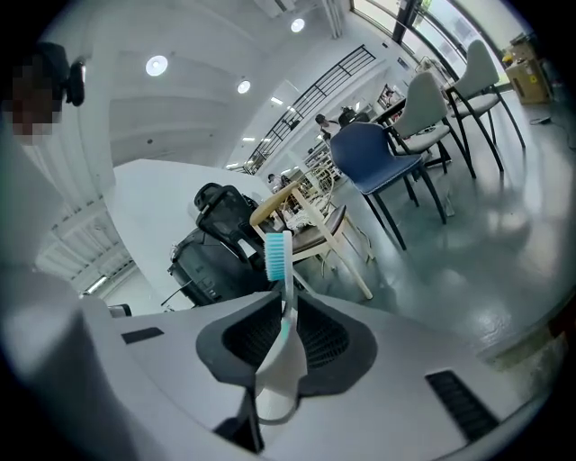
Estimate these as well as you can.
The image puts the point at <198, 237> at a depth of 1.25 meters.
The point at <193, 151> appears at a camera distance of 5.32 meters.
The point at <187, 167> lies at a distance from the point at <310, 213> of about 3.96 meters.
